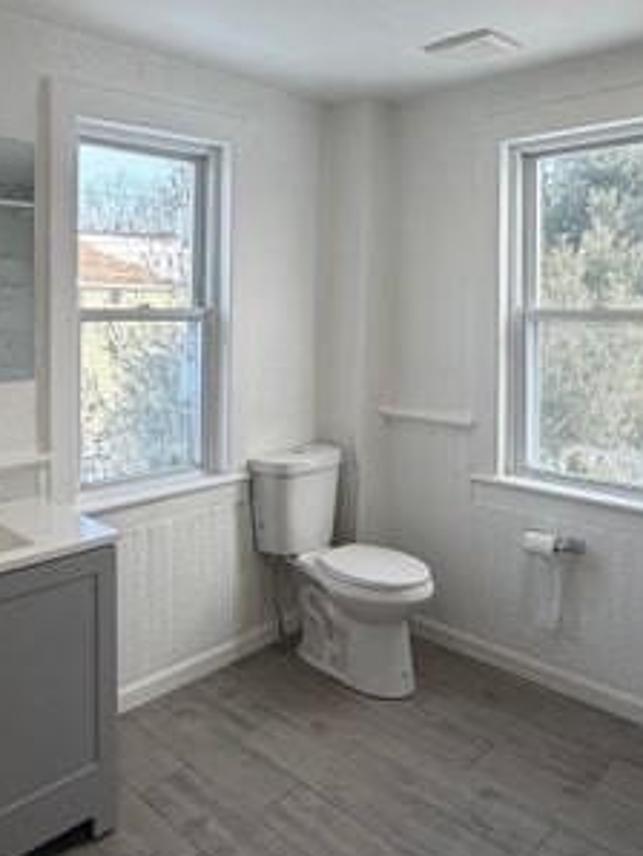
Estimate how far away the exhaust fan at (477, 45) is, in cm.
252.5
